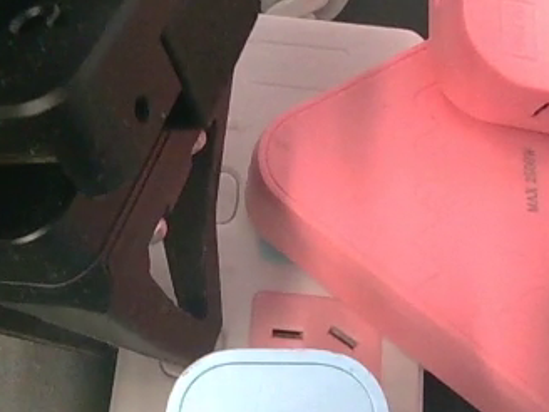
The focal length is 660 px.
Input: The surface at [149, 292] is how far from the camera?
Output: 109 millimetres
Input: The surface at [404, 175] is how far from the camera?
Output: 150 millimetres
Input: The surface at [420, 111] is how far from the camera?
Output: 156 millimetres
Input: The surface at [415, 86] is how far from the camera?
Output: 158 millimetres
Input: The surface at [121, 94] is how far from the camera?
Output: 72 millimetres
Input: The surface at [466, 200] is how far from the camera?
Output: 149 millimetres
